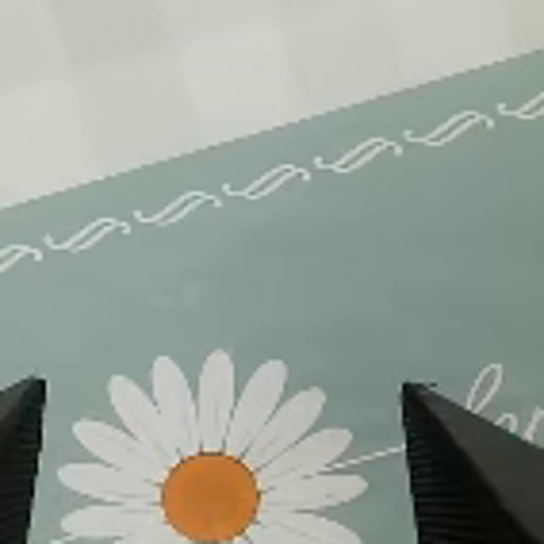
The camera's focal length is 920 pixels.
Question: Give me the range from the camera to the spot at pixel [281, 181].
1) 13.6 inches
2) 8.3 inches
Answer: 1

Question: Check whether the distance from the camera to the spot at pixel [335, 78] is below 7 inches.
1) No
2) Yes
Answer: 1

Question: Work out how far the spot at pixel [377, 434] is from the camera's viewpoint.
1) 14.3 inches
2) 7.3 inches
3) 3.7 inches
4) 1.9 inches
Answer: 1

Question: I want to know how far the spot at pixel [289, 243] is from the camera.
1) 22.6 inches
2) 5.0 inches
3) 13.7 inches
4) 8.3 inches
Answer: 3

Question: Estimate the distance that separates the spot at pixel [40, 496] and the spot at pixel [281, 181].
1) 6.1 inches
2) 3.0 inches
Answer: 1

Question: Camera distance of the spot at pixel [480, 327]?
1) 22.6 inches
2) 14.1 inches
3) 8.7 inches
Answer: 2

Question: Camera distance of the spot at pixel [40, 496]?
1) 14.1 inches
2) 24.3 inches
Answer: 1

Question: Along the viewing direction, how far away is the spot at pixel [185, 434]?
1) 14.1 inches
2) 7.5 inches
Answer: 1

